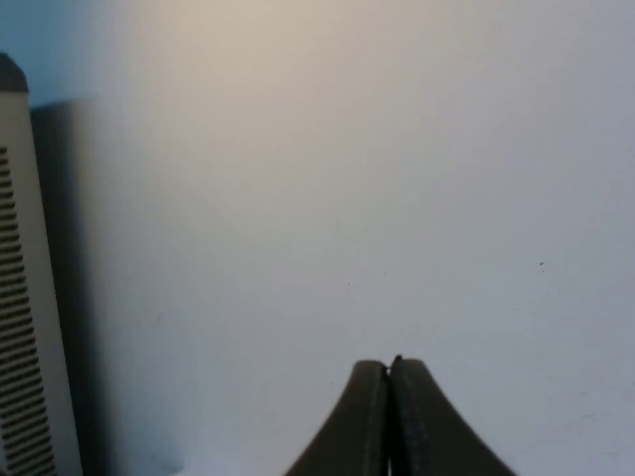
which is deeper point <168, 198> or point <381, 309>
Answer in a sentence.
That would be point <168, 198>.
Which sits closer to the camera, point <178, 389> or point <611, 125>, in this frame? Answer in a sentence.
Point <611, 125> is nearer the lens.
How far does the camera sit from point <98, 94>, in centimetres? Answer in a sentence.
It's 105.0 centimetres away.
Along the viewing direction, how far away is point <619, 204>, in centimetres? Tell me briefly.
Depth: 55.5 centimetres.
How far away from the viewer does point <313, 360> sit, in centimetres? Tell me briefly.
Roughly 85.8 centimetres from the viewpoint.
